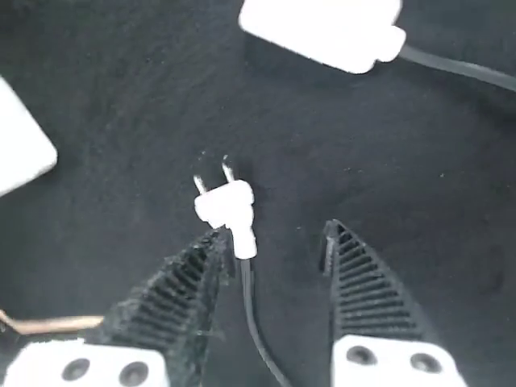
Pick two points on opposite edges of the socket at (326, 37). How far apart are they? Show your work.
Actual size ≈ 5.3 cm
Edges: (259, 37), (405, 37)
Size in pixels = 405 - 259 = 146 px
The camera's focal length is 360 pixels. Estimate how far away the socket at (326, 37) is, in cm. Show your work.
Depth = focal length · actual size / size in pixels = 360 · 5.3 / 146 = 13.1 cm
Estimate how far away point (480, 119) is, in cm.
15.6
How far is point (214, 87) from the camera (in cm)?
15.0
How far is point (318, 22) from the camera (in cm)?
12.4
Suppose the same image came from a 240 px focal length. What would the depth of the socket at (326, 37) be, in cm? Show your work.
Depth = focal length · actual size / size in pixels = 240 · 5.3 / 146 = 8.7 cm
